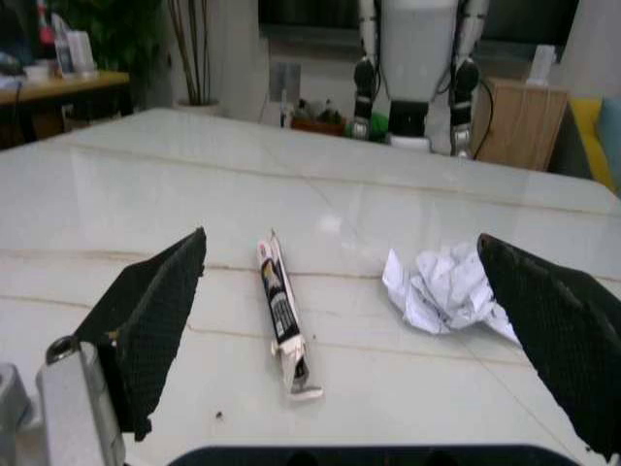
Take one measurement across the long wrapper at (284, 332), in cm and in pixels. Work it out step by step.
Physical size: about 17.7 cm
Endpoints: (259, 243), (304, 398)
Size in pixels = sqrt((304 - 259)^2 + (398 - 243)^2) = 161 px
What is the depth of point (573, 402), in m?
0.08
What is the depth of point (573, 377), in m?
0.08
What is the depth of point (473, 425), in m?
0.27
